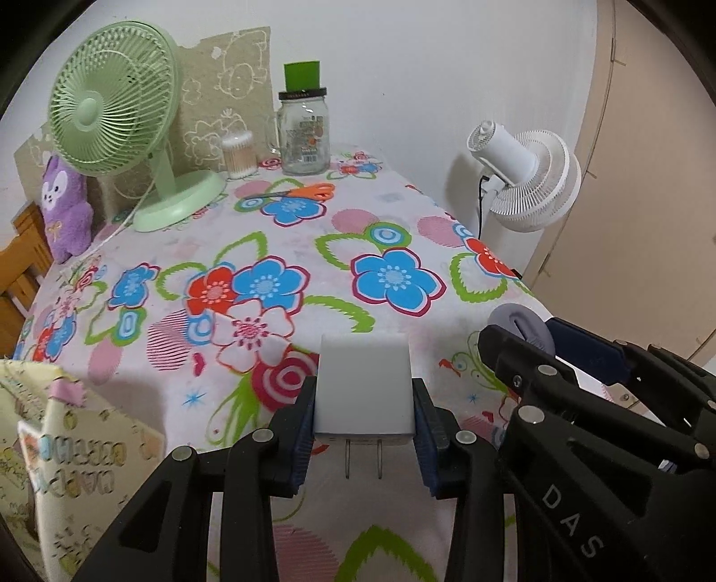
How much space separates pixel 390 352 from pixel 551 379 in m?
0.064

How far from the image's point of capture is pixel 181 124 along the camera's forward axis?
1.067ft

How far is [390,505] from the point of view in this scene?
0.409ft

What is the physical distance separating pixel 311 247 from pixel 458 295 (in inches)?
5.75

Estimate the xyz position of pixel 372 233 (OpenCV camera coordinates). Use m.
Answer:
(0.013, -0.084, 0.281)

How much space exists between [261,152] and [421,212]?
1.131ft

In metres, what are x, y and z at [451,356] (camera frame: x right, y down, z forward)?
(0.065, 0.031, 0.188)

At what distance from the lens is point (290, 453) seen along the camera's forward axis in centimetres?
7.1

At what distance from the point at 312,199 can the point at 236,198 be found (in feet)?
0.383

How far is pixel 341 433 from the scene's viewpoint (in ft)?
0.302

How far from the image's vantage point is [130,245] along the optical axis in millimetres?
284

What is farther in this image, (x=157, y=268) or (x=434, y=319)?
(x=157, y=268)

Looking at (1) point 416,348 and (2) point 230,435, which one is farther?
(1) point 416,348

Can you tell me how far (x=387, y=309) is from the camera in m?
0.214

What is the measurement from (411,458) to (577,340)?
0.111 meters

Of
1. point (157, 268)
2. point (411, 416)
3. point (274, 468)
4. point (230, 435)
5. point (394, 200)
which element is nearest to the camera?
point (274, 468)

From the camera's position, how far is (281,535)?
0.110 m

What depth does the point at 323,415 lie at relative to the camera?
0.096 m

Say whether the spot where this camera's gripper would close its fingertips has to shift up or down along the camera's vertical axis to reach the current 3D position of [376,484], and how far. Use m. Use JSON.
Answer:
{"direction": "down", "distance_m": 0.061}

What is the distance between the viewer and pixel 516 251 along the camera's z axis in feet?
3.526

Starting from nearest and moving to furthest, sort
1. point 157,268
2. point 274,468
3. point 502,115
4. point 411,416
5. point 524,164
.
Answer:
point 274,468 < point 411,416 < point 157,268 < point 524,164 < point 502,115

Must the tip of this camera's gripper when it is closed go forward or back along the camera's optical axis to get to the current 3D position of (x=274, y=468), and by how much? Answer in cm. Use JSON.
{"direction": "back", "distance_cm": 6.5}

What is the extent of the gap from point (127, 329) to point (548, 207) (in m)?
0.709

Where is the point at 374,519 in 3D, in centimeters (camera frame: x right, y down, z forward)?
(0.7, 11.2, 11.9)

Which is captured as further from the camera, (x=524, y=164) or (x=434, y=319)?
(x=524, y=164)

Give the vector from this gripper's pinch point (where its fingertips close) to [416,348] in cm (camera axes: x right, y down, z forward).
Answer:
(4.0, -1.0, 6.1)

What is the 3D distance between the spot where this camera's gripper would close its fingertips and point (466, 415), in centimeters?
8.0
